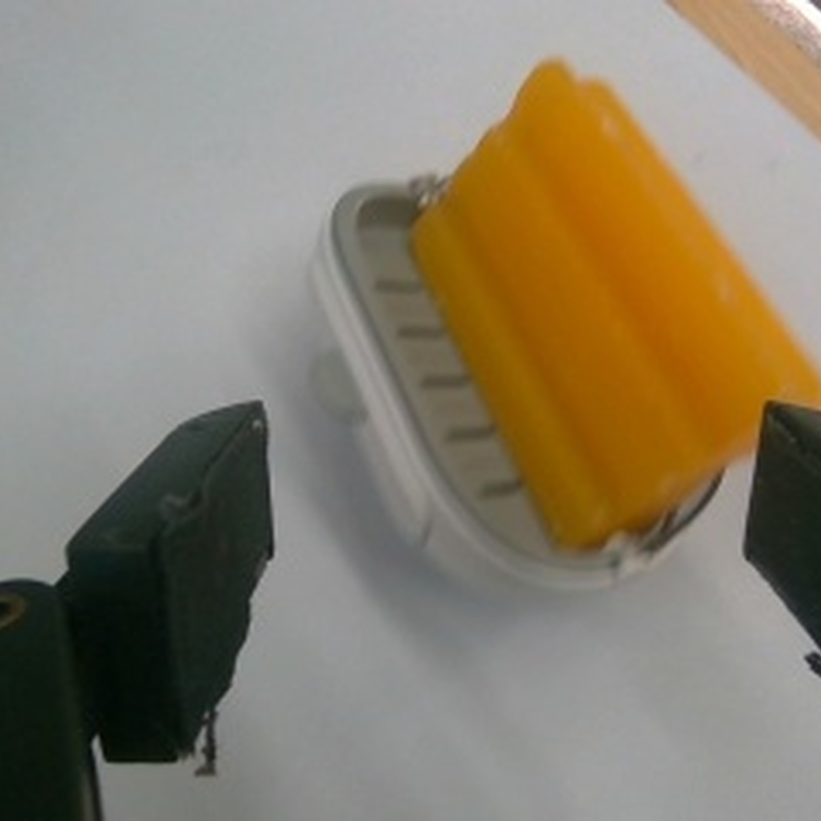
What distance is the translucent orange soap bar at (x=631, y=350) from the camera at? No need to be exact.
Depth: 7 in.
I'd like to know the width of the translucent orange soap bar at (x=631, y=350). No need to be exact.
Somewhere near 3 in.
